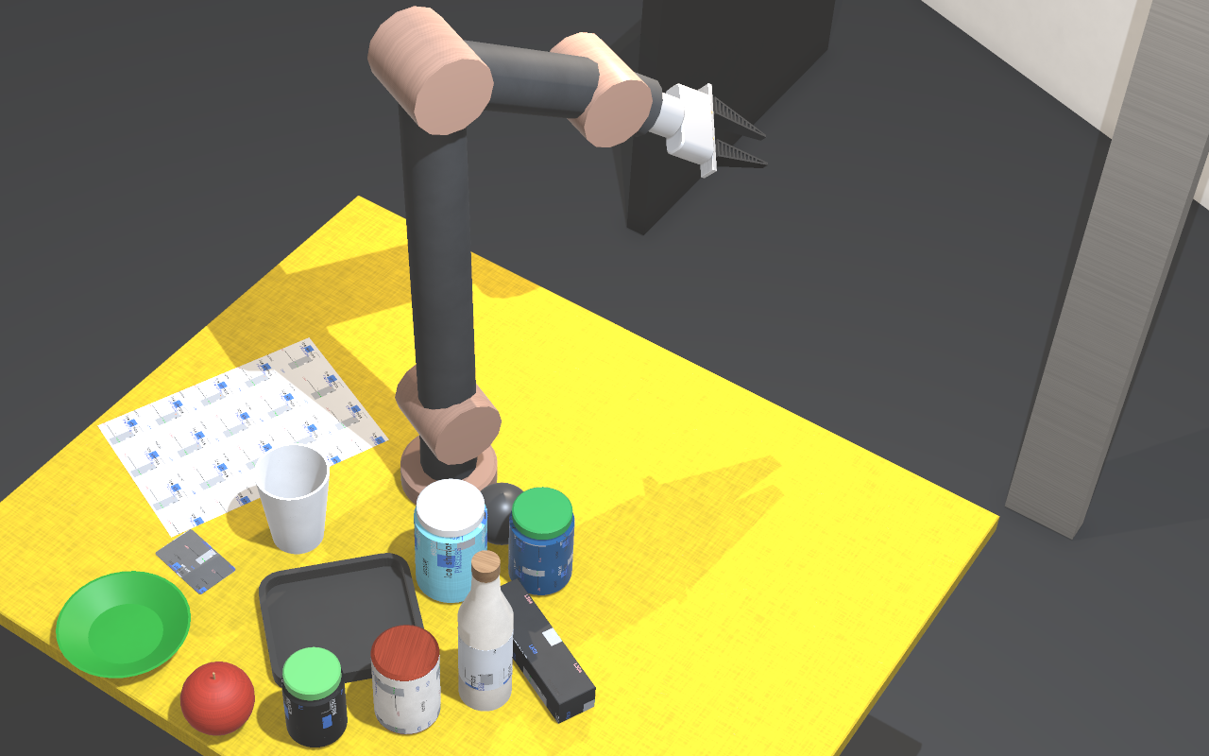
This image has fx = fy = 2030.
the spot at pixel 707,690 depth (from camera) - 2.30 metres
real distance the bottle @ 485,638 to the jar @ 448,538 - 0.16 metres
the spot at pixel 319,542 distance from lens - 2.42 metres
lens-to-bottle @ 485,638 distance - 2.17 metres
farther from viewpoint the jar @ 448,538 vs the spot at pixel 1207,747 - the spot at pixel 1207,747
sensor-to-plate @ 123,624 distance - 2.33 metres
